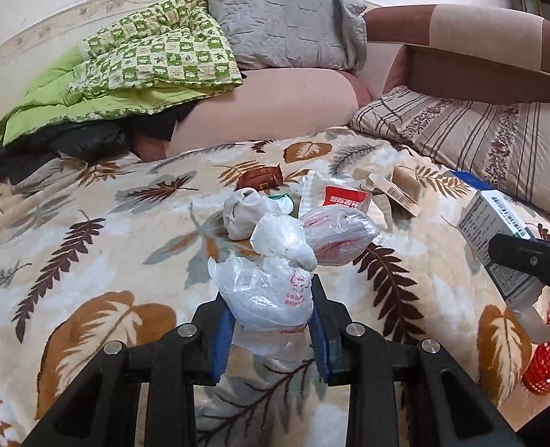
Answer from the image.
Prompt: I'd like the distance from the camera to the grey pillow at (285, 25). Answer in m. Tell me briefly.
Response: Somewhere near 0.655 m.

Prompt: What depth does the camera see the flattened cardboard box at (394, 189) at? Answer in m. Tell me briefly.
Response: About 0.292 m.

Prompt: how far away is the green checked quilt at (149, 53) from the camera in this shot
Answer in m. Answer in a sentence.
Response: I'd say 0.481 m.

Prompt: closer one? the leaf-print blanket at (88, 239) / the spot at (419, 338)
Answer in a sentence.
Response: It looks like the spot at (419, 338) is nearer.

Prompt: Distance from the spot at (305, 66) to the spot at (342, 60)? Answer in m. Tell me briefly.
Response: Roughly 0.170 m.

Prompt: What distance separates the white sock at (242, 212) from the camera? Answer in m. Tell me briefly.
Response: About 0.269 m from the camera.

